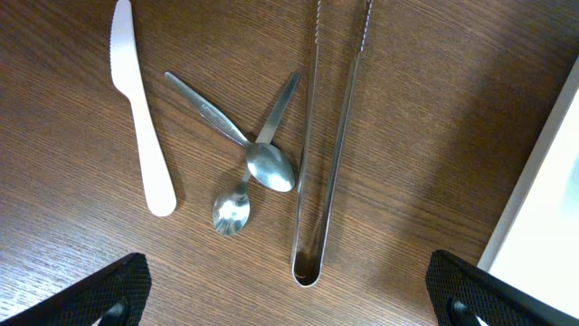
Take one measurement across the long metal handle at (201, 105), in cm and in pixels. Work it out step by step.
True size ≈ 8.6 cm
Edges: (165, 73), (246, 145)
Size in the image = √((246 − 165)² + (145 − 73)²) = 108 px
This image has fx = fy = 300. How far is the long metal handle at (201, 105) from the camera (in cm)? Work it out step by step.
Depth = focal length × true size ÷ size in the image = 300 × 8.6 ÷ 108 = 23.9 cm
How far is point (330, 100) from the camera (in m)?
0.235
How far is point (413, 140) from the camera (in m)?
0.237
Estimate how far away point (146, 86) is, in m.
0.230
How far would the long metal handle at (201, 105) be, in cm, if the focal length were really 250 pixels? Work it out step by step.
Depth = focal length × true size ÷ size in the image = 250 × 8.6 ÷ 108 = 19.9 cm
